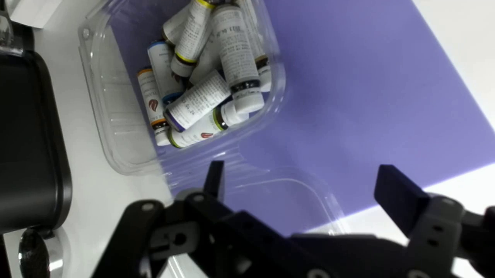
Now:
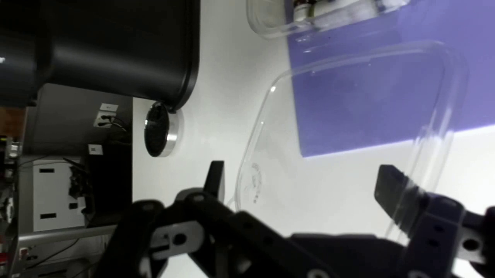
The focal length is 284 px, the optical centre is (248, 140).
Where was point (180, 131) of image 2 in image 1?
[65, 253]
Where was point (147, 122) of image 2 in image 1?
[21, 255]
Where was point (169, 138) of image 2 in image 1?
[52, 268]
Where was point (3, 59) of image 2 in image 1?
out of view
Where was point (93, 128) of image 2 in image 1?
out of view
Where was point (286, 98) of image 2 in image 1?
hidden
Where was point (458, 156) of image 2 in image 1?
hidden
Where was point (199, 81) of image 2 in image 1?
[76, 193]
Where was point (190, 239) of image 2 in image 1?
on the gripper
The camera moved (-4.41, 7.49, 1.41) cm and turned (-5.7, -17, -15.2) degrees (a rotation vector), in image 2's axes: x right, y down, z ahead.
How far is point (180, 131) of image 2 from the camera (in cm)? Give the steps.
Match in image 1: (65, 253)
Lens distortion: small
Without the rotation = (65, 253) rotated by (5.7, 17, 15.2) degrees = (155, 176)
Shift in y = 176 - 131 = 45 px
Pixels from centre = 176 - 140 = 36 px
Depth = (focal length * move down - pixels from centre * move ahead) / shift = (284 * 7.49 - 36 * 1.41) / 45 = (2127.16 - 50.76) / 45 = 2076.4 / 45 = 46.1 cm
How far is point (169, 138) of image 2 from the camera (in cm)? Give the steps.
Match in image 1: (52, 268)
Lens distortion: small
Without the rotation = (52, 268) rotated by (5.7, 17, 15.2) degrees = (143, 184)
Shift in y = 184 - 138 = 46 px
Pixels from centre = 184 - 140 = 44 px
Depth = (focal length * move down - pixels from centre * move ahead) / shift = (284 * 7.49 - 44 * 1.41) / 46 = (2127.16 - 62.04) / 46 = 2065.12 / 46 = 44.9 cm
